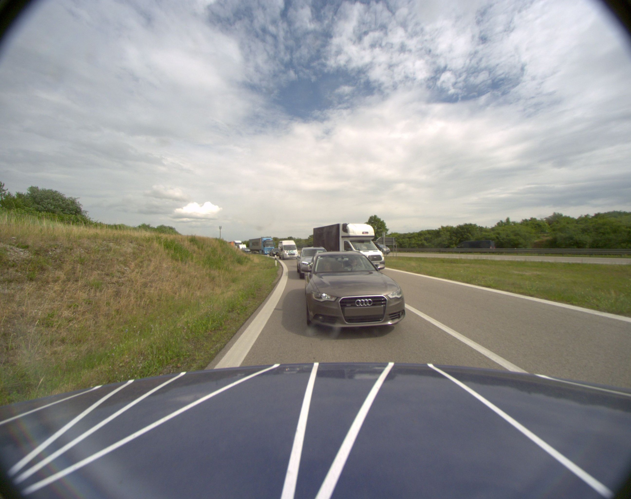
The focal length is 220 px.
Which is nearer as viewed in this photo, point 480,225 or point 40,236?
point 40,236

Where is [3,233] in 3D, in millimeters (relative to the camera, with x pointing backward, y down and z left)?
(-6334, -526, 8956)

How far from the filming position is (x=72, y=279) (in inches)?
246

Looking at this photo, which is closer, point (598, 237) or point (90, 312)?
point (90, 312)

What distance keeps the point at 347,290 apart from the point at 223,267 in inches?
509

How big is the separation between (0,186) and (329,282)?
56654 mm

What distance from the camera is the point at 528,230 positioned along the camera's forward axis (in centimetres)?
4593

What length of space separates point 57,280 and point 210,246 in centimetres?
1462

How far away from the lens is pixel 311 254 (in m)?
14.4

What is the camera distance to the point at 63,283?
594 centimetres

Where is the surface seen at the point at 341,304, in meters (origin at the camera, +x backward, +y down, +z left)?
(-3.64, 0.85, -0.40)

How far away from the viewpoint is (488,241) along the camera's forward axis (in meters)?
39.3

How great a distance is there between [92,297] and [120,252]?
388cm

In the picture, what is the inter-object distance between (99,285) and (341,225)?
12075 millimetres

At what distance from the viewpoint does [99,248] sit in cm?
865

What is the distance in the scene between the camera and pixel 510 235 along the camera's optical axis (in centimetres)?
4479

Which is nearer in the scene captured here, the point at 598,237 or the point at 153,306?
the point at 153,306

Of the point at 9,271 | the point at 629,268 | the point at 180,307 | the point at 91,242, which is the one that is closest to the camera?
the point at 9,271

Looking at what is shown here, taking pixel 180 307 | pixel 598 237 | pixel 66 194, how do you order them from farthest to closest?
1. pixel 66 194
2. pixel 598 237
3. pixel 180 307

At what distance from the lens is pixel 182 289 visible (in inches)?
364

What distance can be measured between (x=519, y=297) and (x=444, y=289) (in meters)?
2.12

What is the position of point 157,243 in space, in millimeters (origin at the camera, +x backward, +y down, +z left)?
(-13898, -539, 9970)

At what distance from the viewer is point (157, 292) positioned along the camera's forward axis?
7816 mm
